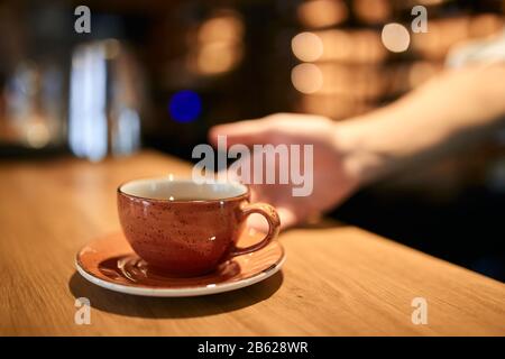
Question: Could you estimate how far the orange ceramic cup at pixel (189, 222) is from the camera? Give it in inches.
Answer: Maybe 21.7 in.

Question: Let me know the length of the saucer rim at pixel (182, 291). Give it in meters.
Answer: around 0.132 m

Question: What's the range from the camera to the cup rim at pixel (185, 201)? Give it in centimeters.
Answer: Estimated at 54.9 cm.

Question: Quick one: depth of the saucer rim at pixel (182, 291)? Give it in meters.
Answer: Around 0.519 m.

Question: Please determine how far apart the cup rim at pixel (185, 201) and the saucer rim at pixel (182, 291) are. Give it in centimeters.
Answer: Roughly 6.6 cm in a straight line.

